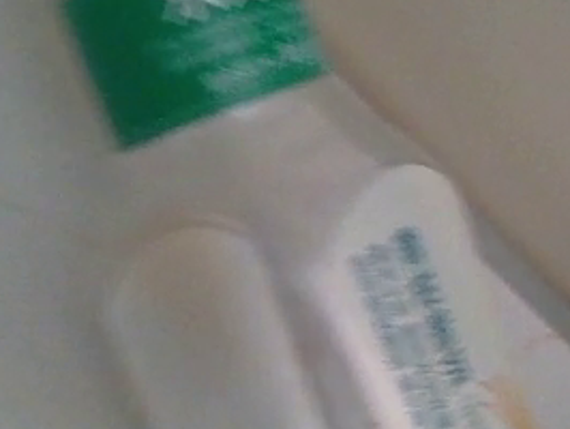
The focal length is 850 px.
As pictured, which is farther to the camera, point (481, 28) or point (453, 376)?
point (481, 28)

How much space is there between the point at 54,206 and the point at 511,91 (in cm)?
14.2

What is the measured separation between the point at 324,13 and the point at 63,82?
9.4 centimetres

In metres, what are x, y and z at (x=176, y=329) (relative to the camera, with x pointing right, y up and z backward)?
(-0.023, -0.024, -0.180)

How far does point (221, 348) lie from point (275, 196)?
0.066 metres

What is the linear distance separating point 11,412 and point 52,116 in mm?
56

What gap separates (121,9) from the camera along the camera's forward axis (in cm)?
13.8

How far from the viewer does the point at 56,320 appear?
0.532 ft

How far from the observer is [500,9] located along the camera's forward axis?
222 mm

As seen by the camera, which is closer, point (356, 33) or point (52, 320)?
point (52, 320)

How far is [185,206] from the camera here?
0.604 ft

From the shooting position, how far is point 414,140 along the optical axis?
28.1 cm

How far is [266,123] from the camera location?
136 millimetres

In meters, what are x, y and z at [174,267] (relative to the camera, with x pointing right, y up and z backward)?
(-0.023, -0.011, -0.183)

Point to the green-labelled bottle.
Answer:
[339,410]

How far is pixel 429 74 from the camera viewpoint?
252 mm

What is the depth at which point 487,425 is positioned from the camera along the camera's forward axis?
0.144 meters

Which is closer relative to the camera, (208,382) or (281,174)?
(281,174)
